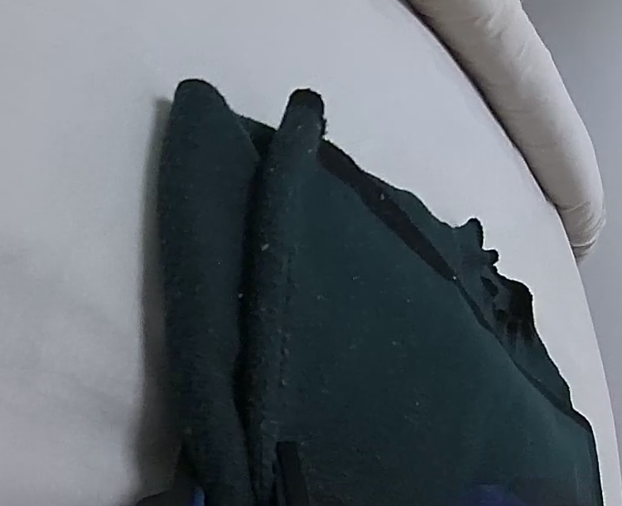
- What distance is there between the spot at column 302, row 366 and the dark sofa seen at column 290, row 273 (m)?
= No dark sofa visible.
- Identify whichever of the spot at column 524, row 265 and the spot at column 34, row 461 lies farther from the camera.
= spot at column 524, row 265
- Where in the image do you see a dark green garment, and how far from the camera (in m)?
= column 385, row 347, 0.175 m
